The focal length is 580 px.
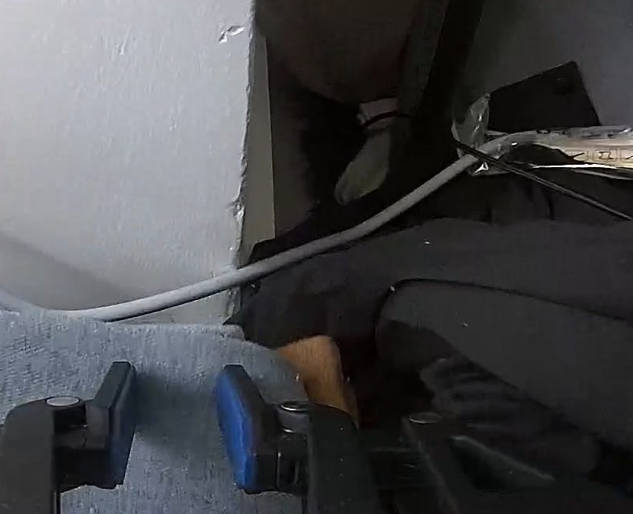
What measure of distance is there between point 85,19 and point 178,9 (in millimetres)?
30

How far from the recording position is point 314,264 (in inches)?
9.28

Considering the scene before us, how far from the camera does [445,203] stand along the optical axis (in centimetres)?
35.8

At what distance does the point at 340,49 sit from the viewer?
16.97 inches

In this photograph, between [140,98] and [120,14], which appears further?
[140,98]

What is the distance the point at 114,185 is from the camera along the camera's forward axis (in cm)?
21.9

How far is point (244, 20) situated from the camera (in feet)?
0.57

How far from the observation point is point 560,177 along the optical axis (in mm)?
325

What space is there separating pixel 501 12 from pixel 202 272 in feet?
0.81

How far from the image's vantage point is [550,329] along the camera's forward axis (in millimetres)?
161

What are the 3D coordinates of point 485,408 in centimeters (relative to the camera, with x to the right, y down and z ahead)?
(5.3, 4.6, 17.3)

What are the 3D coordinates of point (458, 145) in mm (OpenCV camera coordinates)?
(89, -67, 355)

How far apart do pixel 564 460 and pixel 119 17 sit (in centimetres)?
19.0

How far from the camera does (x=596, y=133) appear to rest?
0.32 metres

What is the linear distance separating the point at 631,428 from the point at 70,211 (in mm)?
219

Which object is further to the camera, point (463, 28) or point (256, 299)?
point (463, 28)

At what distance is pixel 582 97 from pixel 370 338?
0.819 feet

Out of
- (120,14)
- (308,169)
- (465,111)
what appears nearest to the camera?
(120,14)

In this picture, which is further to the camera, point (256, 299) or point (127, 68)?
point (256, 299)

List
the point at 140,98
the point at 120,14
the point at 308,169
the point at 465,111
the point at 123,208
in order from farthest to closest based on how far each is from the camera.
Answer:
1. the point at 308,169
2. the point at 465,111
3. the point at 123,208
4. the point at 140,98
5. the point at 120,14

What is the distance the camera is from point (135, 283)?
26.6 cm

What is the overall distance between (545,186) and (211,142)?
0.21 meters

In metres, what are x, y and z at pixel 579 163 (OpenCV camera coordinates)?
(0.157, -0.052, 0.320)
